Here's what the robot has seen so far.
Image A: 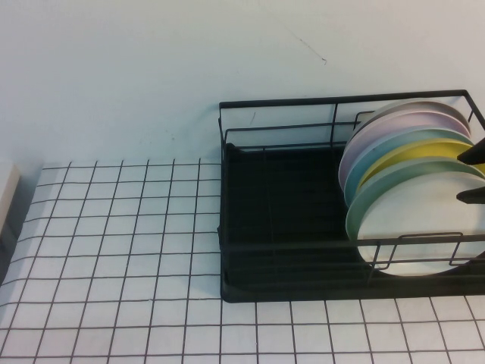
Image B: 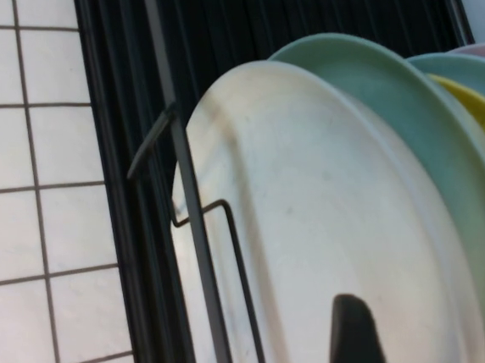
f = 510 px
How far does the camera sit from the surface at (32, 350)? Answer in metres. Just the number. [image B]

0.331

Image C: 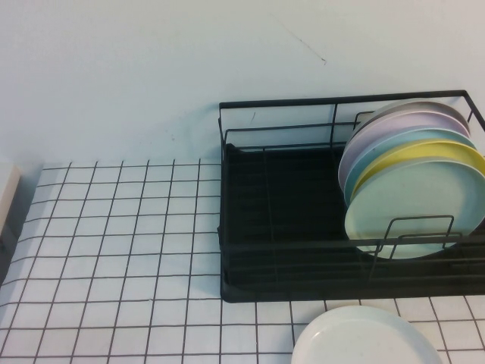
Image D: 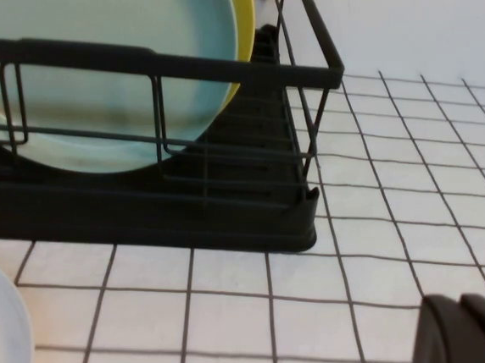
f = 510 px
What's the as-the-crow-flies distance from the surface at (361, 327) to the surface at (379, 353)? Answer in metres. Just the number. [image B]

0.009

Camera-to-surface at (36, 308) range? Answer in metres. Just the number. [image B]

0.338

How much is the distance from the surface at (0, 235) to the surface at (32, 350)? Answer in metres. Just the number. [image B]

0.078

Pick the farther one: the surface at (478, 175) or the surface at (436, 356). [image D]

surface at (478, 175)

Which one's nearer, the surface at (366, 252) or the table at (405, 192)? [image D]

surface at (366, 252)

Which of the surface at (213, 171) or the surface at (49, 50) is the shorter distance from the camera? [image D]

surface at (49, 50)

